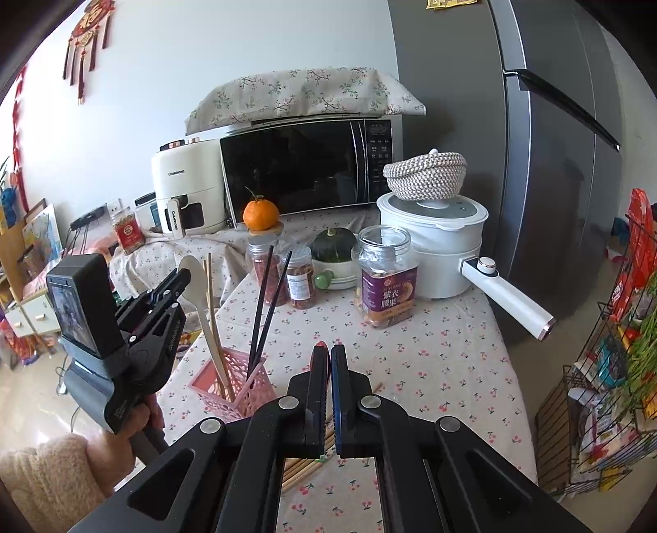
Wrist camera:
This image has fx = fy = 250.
Input: I'd like to know the distance between point (195, 254) and point (286, 299). (Unit: mm)
Output: Looks like 344 millimetres.
Input: what depth is point (457, 291) at
(Unit: mm)
Output: Depth: 474 millimetres.
Input: Estimate the real-world distance between point (503, 392) and point (224, 342). (Unit: mm)
Output: approx 493 millimetres
Input: How much more depth does point (195, 254) have than point (392, 107) (mm)?
Output: 155 millimetres behind.
